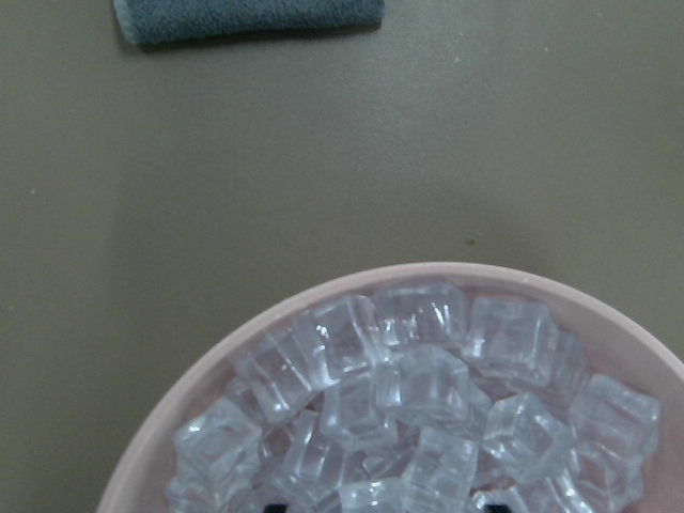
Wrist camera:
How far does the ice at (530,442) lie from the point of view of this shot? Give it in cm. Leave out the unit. 16.7
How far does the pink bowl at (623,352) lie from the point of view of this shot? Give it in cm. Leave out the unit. 17.9
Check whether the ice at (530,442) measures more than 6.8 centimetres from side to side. No
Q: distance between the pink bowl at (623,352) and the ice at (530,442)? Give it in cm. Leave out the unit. 4.9
